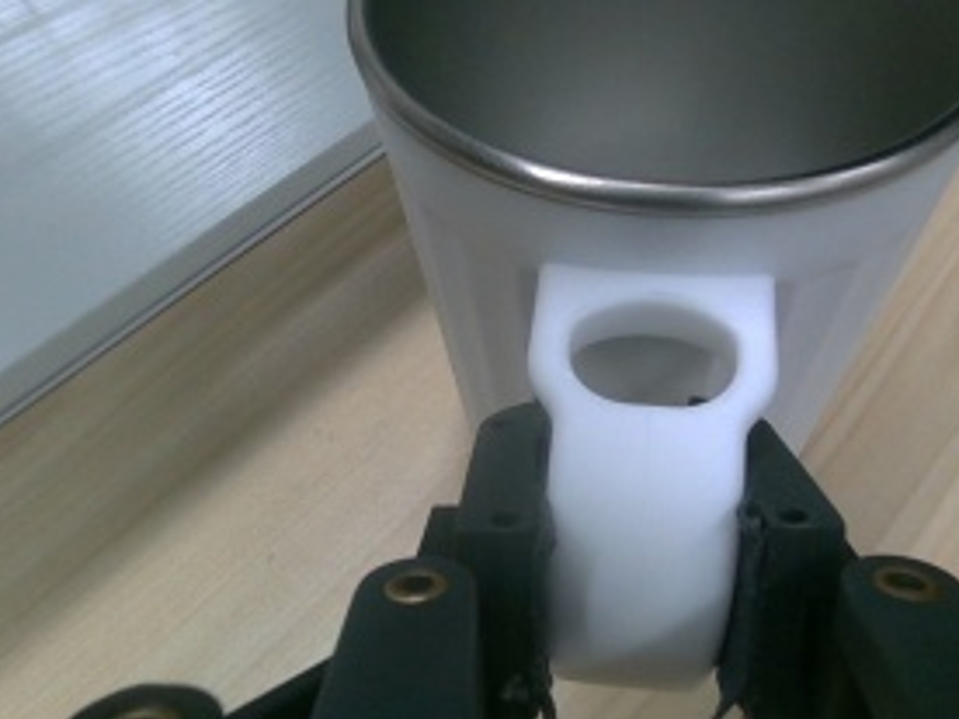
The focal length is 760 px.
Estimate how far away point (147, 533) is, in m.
0.167
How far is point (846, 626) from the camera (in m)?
0.068
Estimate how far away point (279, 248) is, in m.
0.211
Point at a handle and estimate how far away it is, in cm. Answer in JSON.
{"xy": [644, 505], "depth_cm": 7.9}
